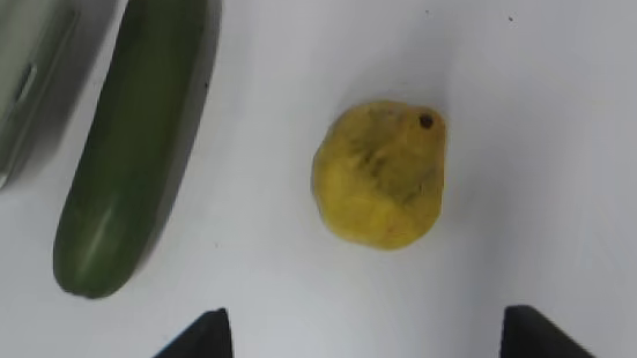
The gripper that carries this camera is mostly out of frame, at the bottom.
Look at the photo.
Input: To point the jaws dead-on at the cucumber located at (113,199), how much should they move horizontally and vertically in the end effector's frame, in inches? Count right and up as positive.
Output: [-4.5, -0.9]
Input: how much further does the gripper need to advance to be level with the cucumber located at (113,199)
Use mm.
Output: 148
